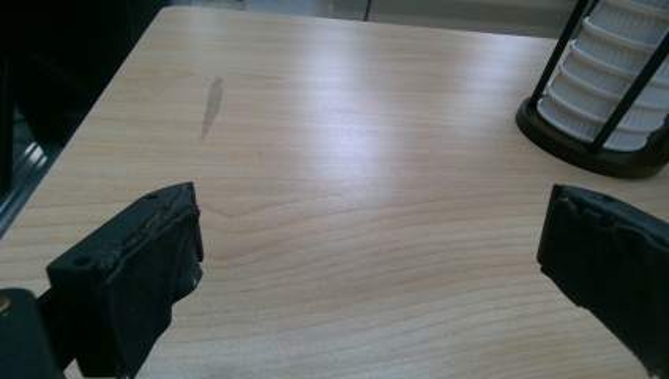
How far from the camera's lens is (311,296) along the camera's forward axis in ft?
0.457

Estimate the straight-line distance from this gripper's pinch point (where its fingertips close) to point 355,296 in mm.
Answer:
52

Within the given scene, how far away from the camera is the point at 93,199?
0.535ft

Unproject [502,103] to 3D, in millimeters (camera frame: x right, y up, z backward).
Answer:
(154, 79, -312)

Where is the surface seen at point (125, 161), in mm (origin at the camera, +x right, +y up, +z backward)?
(-114, 15, -186)

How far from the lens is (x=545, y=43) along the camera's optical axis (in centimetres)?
49.8

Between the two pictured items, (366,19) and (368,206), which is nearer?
(368,206)

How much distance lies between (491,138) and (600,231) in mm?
202

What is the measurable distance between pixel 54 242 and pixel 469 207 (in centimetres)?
20.1

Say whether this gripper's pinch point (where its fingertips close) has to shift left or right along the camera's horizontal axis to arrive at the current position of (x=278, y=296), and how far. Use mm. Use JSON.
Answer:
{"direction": "left", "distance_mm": 32}

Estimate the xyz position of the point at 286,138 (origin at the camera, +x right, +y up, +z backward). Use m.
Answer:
(-0.031, 0.034, -0.223)

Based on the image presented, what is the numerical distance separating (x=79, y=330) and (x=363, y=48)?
1.228 feet

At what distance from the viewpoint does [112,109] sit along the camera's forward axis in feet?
0.732

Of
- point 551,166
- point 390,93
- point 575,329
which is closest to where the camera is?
point 575,329

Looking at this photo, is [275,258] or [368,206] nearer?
[275,258]

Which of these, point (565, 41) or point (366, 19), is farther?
point (366, 19)

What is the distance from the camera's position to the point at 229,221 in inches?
6.44

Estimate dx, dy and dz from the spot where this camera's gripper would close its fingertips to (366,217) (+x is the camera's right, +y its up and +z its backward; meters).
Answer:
(0.007, -0.012, -0.066)

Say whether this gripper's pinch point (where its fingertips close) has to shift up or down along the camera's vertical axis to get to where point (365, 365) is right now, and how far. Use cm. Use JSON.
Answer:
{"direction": "down", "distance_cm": 6.1}

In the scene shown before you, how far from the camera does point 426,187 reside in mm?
203

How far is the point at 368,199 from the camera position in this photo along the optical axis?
188 millimetres

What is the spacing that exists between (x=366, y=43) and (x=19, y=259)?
36.0 centimetres

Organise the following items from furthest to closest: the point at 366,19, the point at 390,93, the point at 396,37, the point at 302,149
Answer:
the point at 366,19 → the point at 396,37 → the point at 390,93 → the point at 302,149

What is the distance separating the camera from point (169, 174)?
183 millimetres

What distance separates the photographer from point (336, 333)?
12.9cm

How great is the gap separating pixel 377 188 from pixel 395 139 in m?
0.058

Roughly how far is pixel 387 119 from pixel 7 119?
120.0 centimetres
